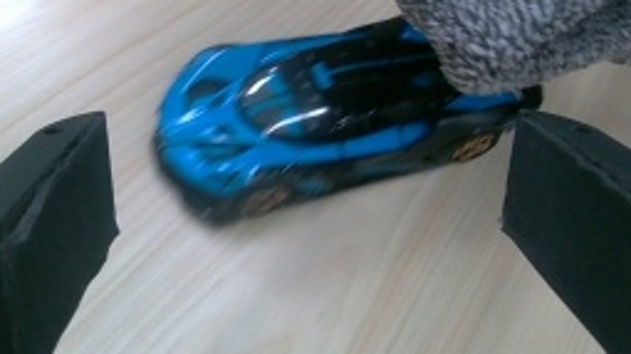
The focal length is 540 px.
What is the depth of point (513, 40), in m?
0.145
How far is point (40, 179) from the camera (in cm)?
7.7
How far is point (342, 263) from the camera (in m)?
0.193
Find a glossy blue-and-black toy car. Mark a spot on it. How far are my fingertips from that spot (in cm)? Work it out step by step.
Where the fingertips would meet: pixel (306, 139), depth ~ 11.2 cm
Glossy blue-and-black toy car: pixel (298, 117), depth ~ 19.6 cm
Forward = object depth - fingertip depth = 19.6 - 11.2 = 8.4 cm
Right of the fingertips ~ 0.5 cm
Down from the fingertips ~ -0.3 cm
Straight-line distance = sqrt(forward**2 + right**2 + down**2) = sqrt(8.4**2 + 0.5**2 + (-0.3)**2) = 8.4 cm
